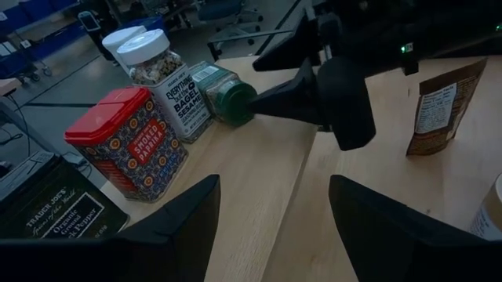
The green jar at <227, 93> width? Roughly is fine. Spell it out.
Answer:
two inches
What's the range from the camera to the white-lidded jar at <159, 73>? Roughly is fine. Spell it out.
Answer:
nine inches
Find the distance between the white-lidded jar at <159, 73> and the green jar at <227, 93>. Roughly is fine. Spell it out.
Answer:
three inches
